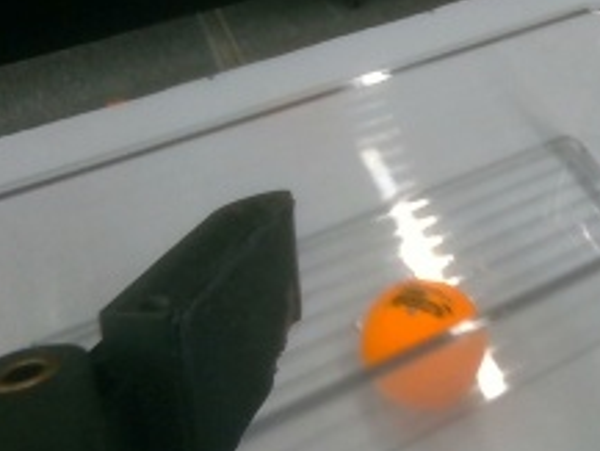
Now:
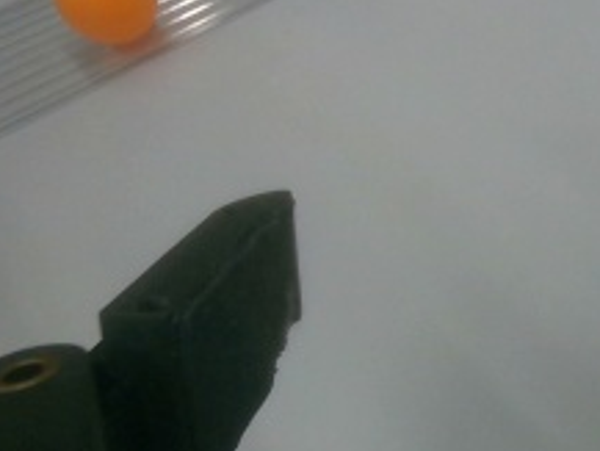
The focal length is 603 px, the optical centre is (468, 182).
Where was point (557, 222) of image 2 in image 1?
out of view
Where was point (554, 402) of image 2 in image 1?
out of view
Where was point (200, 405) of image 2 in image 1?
on the gripper
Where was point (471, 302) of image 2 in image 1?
out of view
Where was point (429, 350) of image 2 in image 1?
out of view
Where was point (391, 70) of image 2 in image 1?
out of view
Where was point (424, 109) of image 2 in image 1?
out of view
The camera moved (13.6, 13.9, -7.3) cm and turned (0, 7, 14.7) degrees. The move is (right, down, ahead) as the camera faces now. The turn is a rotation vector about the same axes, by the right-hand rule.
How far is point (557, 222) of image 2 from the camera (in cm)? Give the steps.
Same point in image 1: out of view, so can't triangulate
Estimated depth ≈ 21.5 cm
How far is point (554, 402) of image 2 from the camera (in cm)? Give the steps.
Same point in image 1: out of view, so can't triangulate
Estimated depth ≈ 17.6 cm
